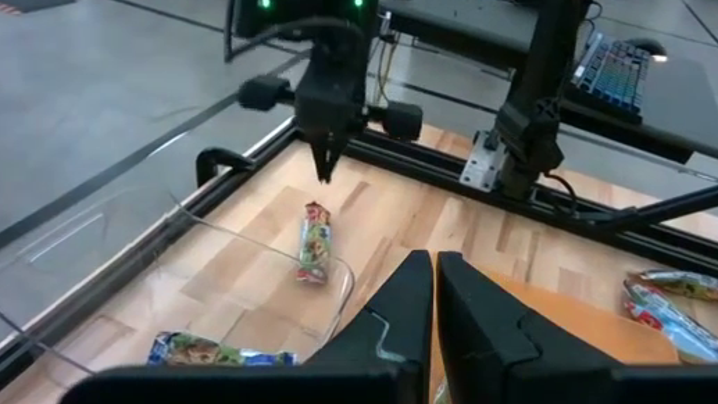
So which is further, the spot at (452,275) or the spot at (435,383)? the spot at (435,383)
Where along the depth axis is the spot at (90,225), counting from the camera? ~0.447 m
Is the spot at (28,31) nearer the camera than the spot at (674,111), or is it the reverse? the spot at (674,111)
